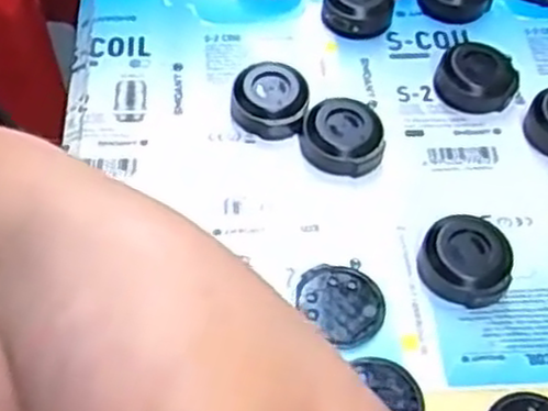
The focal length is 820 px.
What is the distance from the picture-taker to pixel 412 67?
0.338m

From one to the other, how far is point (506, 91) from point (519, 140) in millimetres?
22

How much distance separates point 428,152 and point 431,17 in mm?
76

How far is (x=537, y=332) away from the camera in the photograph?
265mm

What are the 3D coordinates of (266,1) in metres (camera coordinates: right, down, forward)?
(-0.003, -0.090, 0.364)

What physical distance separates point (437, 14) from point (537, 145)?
7.8cm

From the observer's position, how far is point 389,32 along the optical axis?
13.76 inches

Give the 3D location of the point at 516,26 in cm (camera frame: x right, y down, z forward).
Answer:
(10.4, -7.6, 35.3)

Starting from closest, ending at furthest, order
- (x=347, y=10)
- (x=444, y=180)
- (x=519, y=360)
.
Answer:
(x=519, y=360) → (x=444, y=180) → (x=347, y=10)

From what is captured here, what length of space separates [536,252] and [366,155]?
0.068m

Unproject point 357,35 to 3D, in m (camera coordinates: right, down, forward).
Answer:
(0.035, -0.071, 0.346)

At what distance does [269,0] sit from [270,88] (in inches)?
2.66

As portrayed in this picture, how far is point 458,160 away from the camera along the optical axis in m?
0.310

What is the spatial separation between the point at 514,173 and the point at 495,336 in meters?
0.070

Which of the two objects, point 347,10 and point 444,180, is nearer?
point 444,180

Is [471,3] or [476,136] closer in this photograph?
[476,136]

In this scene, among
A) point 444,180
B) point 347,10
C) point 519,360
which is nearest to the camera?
point 519,360

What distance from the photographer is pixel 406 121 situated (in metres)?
0.321

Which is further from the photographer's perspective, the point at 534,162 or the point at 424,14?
the point at 424,14

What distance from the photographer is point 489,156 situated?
31.1 centimetres

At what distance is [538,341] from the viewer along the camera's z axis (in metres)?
0.264

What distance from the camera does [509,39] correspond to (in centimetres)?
34.6

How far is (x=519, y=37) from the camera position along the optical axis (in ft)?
1.143
